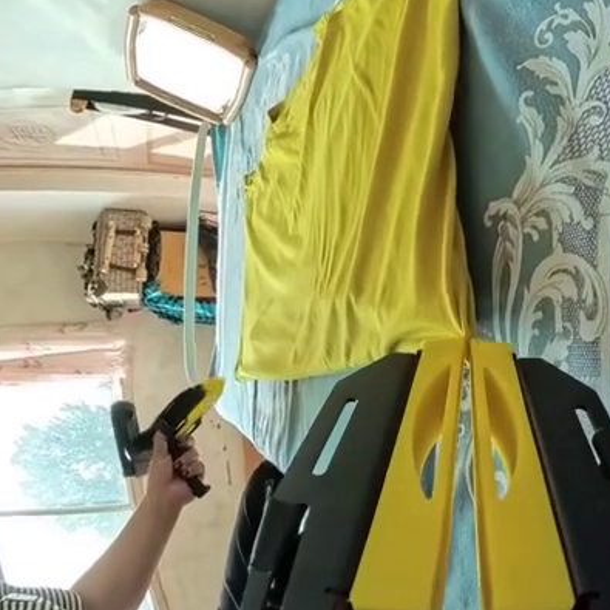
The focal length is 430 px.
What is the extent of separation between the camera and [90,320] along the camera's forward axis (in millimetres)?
3686

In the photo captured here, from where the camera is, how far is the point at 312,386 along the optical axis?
55.0 centimetres

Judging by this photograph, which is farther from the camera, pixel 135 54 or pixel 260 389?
pixel 135 54

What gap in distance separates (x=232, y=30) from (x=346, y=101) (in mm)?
931

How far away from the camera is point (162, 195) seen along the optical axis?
282.9 cm

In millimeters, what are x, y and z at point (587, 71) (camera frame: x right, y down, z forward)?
(132, -127, 173)

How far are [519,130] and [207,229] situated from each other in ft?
10.469

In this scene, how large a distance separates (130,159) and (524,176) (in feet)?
8.950

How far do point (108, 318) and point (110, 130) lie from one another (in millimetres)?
1635

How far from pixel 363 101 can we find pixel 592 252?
1.028 feet

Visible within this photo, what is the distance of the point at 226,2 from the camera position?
1096 mm

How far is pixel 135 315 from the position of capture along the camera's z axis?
12.503 ft

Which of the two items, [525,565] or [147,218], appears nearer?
[525,565]

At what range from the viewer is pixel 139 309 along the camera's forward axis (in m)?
3.632

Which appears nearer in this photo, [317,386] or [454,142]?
[454,142]

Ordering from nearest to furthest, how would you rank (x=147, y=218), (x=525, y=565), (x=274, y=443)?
(x=525, y=565), (x=274, y=443), (x=147, y=218)

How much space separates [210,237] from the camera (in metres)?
3.263

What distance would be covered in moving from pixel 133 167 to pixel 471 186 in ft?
9.110

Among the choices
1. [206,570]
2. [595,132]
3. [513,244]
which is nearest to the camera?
[595,132]

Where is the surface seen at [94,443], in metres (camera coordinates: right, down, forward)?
(-2.037, 1.189, 3.856)

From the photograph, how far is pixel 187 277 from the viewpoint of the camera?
1574 millimetres

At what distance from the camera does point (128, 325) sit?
12.470ft

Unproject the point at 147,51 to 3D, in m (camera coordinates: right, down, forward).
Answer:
(-0.548, -0.778, 1.263)
